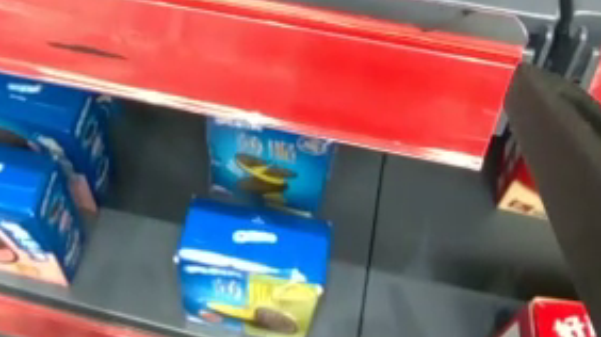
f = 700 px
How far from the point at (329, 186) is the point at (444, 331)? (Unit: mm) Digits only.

156

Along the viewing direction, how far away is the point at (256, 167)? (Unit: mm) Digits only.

588

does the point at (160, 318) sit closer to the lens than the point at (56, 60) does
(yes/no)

No

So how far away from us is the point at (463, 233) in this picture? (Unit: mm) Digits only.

652

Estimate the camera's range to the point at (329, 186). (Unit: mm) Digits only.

662

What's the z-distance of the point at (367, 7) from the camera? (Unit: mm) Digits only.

209

